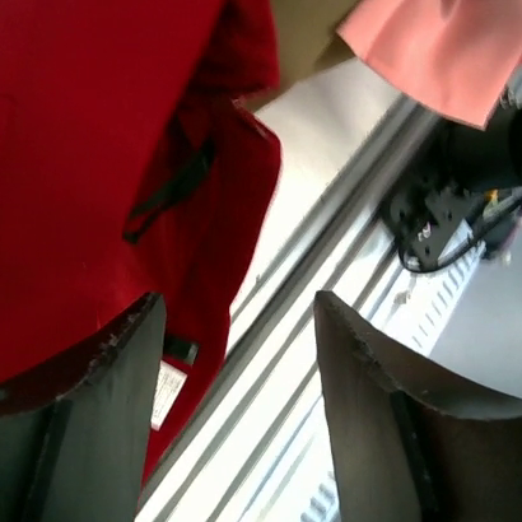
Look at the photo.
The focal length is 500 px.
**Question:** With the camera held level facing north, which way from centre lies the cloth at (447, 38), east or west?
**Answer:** East.

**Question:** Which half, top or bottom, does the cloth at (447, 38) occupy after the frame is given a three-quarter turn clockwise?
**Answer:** Top.

